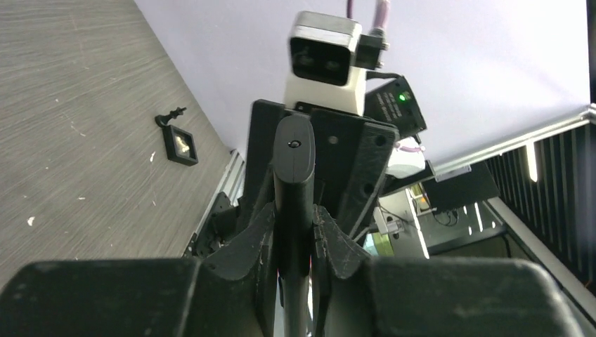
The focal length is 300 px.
Query: How far is the spot at pixel (9,225) from where the picture was taken? (in millimetres) Leave out the unit.
Result: 298
Query: Roughly how much farther back than the spot at pixel (25,144) is the spot at pixel (396,67)? (in millimetres) Leave out the unit.
Result: 429
Query: Could you figure out which of the spot at pixel (367,129) and the spot at pixel (452,24) is farther away?
Result: spot at pixel (452,24)
Query: How far does the spot at pixel (540,53) sit from the spot at pixel (396,67)? (in millimetres) Leave out the unit.
Result: 354
Query: Between the spot at pixel (9,225) and the spot at pixel (367,129), how far is it? (in millimetres) Leave out the unit.
Result: 355
Query: How far is the spot at pixel (540,53) from where the picture was taken? (in millimetres) Leave out the unit.
Result: 748
Query: Depth reading at the spot at pixel (302,165)? (in millimetres) Leave out the unit.
Result: 97
